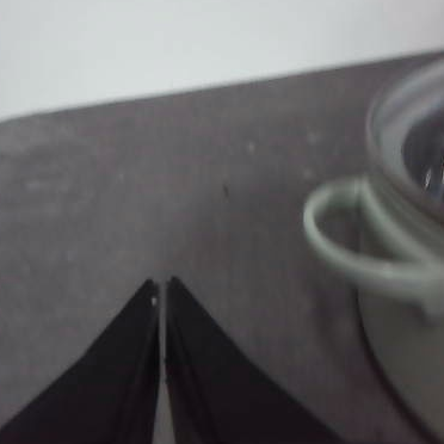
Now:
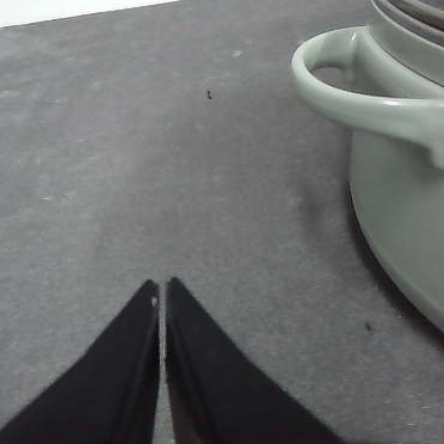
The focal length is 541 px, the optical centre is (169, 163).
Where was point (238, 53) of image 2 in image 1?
[251, 147]
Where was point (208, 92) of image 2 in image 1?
[225, 187]
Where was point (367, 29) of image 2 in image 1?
[366, 183]
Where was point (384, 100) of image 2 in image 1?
[381, 267]
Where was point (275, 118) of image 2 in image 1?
[287, 218]
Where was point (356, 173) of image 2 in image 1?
[362, 295]
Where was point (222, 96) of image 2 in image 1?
[238, 191]
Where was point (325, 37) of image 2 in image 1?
[331, 192]
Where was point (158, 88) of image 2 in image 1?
[178, 182]
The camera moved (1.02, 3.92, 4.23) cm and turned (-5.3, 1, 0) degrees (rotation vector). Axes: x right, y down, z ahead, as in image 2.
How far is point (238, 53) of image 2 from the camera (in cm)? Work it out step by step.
Match in image 1: (251, 147)
Lens distortion: small
Corrected for the turn = (251, 147) rotated by (5.3, -1, 0) degrees = (242, 97)
Disparity in y = 97 - 53 = 44 px
Pixels from centre = 97 - 163 = -66 px
Depth = (focal length × move down - pixels from centre × move ahead) / disparity = (541 × 3.92 - (-66) × 4.23) / 44 = (2120.72 - (-279.18)) / 44 = 2399.9 / 44 = 54.5 cm
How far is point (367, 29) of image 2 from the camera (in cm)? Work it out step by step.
Match in image 1: (366, 183)
Lens distortion: small
Corrected for the turn = (366, 183) rotated by (5.3, -1, 0) degrees = (356, 133)
Disparity in y = 133 - 29 = 104 px
Pixels from centre = 133 - 163 = -30 px
Depth = (focal length × move down - pixels from centre × move ahead) / disparity = (541 × 3.92 - (-30) × 4.23) / 104 = (2120.72 - (-126.9)) / 104 = 2247.62 / 104 = 21.6 cm
